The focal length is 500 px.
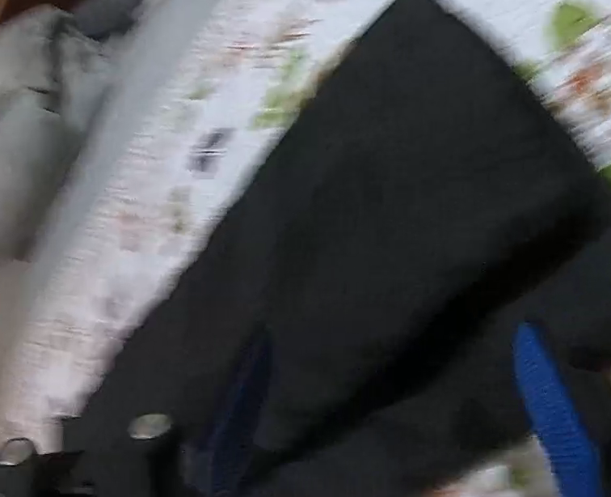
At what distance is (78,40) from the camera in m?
1.41

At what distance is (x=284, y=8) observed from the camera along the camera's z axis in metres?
0.51

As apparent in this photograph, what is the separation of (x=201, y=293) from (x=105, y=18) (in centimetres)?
137.5

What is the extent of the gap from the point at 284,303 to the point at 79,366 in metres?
0.64

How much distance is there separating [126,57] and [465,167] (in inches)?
56.25

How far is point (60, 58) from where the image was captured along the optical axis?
1318 mm

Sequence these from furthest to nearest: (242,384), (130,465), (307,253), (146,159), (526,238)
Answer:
(146,159), (307,253), (526,238), (242,384), (130,465)

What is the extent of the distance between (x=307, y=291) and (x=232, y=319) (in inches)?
3.47

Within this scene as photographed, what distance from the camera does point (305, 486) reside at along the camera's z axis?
23.9 centimetres

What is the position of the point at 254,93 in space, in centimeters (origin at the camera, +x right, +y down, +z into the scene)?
(-5.4, -15.3, 48.0)

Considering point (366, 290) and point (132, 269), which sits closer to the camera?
point (366, 290)

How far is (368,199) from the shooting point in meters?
0.25

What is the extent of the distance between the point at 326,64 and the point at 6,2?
6.737ft

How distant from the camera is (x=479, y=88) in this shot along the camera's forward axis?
0.21 m

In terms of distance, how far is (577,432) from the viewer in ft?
0.24

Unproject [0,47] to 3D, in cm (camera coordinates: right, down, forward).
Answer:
(-95.9, -55.9, 121.0)

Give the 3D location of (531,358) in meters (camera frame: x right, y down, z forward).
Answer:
(0.050, 0.026, 0.103)

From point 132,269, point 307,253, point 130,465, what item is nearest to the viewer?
point 130,465

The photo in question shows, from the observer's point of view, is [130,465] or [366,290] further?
[366,290]

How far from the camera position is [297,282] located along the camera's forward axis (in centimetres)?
28.4

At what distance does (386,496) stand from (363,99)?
0.22 metres

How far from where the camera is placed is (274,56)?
475mm

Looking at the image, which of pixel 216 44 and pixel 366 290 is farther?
pixel 216 44
